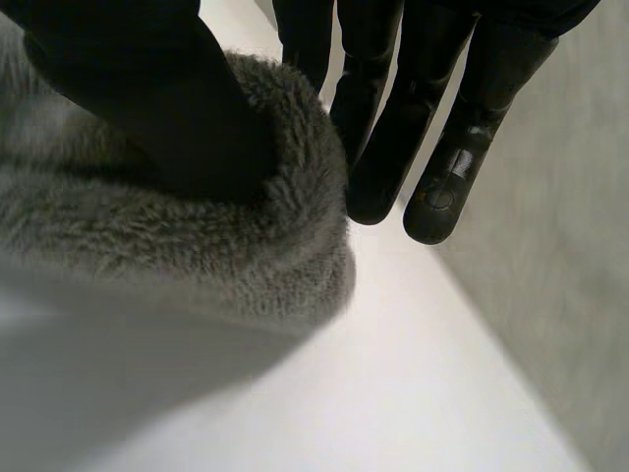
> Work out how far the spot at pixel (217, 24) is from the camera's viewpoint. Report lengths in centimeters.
Roughly 59.4 centimetres.
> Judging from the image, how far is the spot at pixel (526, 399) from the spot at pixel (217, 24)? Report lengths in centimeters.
~72.2 centimetres
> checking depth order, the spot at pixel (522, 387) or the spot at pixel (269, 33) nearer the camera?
The spot at pixel (522, 387) is nearer the lens.
